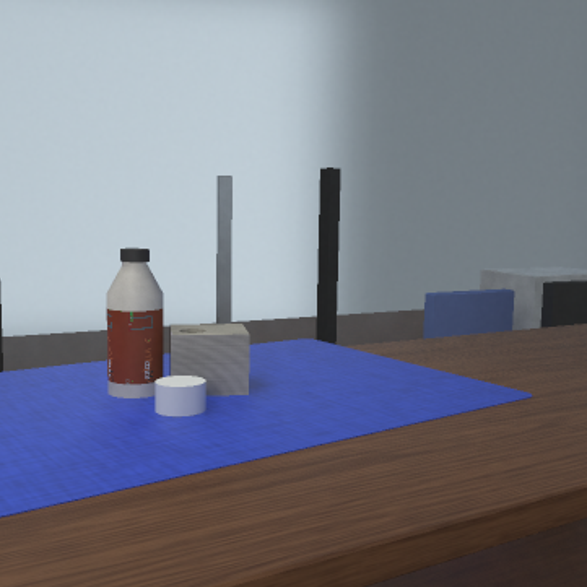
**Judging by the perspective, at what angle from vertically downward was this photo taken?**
83°.

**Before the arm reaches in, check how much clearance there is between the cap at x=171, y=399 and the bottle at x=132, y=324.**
1.6 inches.

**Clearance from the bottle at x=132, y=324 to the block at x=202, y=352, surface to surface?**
0.3 inches.

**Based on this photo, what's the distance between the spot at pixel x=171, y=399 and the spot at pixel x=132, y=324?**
4.2 inches.

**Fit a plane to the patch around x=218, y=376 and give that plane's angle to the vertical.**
0°.

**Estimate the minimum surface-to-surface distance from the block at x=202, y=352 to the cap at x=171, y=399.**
1.1 inches.

